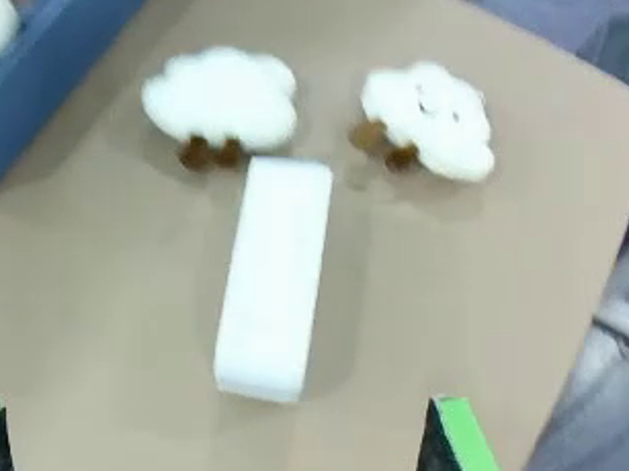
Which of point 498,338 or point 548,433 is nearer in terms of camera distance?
point 498,338

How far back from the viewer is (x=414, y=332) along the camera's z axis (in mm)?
467

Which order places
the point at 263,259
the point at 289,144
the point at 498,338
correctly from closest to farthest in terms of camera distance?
1. the point at 263,259
2. the point at 498,338
3. the point at 289,144

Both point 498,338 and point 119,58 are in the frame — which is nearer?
point 498,338

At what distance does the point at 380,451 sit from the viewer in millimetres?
438

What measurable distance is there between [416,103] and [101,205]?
0.733ft

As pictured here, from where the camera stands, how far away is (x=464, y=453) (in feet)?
0.399

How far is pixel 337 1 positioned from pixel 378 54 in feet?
0.195

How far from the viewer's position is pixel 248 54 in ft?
1.775

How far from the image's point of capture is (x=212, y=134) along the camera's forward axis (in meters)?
0.482

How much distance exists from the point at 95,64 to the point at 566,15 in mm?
1482

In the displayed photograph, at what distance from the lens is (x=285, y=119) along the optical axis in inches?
19.08

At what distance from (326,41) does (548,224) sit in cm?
21.2

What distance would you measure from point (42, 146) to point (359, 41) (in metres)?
0.249

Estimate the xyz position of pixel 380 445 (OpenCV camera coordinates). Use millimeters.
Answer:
(42, 127, 439)

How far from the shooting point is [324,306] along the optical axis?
1.543ft

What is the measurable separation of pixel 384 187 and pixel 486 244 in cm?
8.0

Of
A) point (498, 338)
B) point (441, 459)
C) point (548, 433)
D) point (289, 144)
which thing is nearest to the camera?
point (441, 459)

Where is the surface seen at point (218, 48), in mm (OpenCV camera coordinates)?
(-70, -141, 542)

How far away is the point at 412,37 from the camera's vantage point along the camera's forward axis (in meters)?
0.558

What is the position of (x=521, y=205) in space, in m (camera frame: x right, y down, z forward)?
(0.146, -0.020, 0.508)

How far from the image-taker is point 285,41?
54.8 centimetres

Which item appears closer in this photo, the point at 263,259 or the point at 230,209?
the point at 263,259
